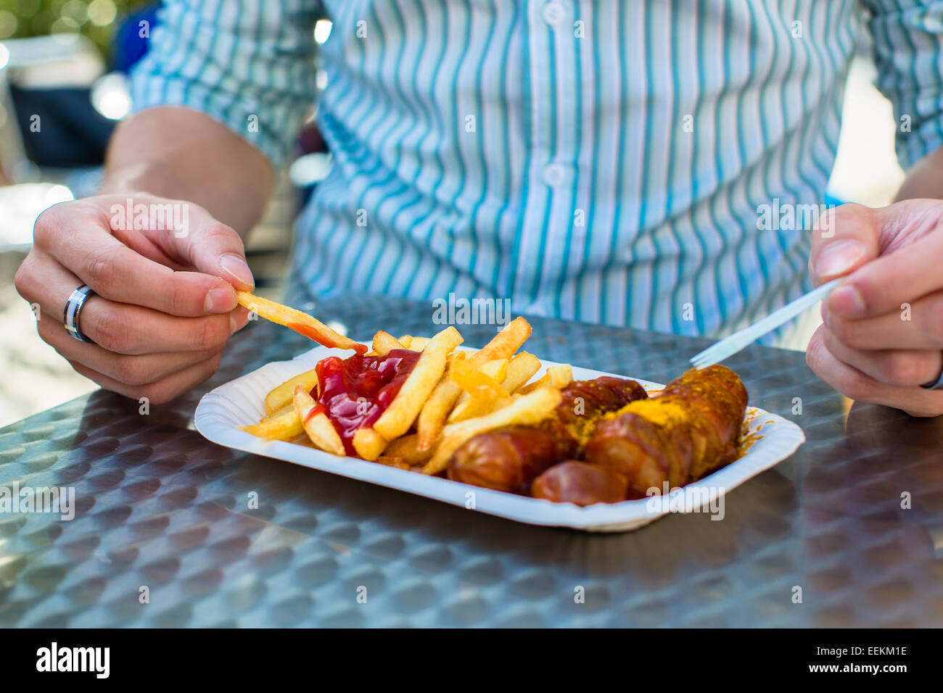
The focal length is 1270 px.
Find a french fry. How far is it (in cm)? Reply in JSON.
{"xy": [493, 420], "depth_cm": 41.4}
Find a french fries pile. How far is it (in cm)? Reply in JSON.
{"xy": [421, 399], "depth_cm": 44.4}
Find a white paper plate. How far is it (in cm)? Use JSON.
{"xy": [491, 502], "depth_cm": 39.1}
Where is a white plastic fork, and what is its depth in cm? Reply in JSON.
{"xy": [759, 327], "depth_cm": 44.8}
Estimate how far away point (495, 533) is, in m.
0.410
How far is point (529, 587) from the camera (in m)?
0.383
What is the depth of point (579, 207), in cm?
65.2
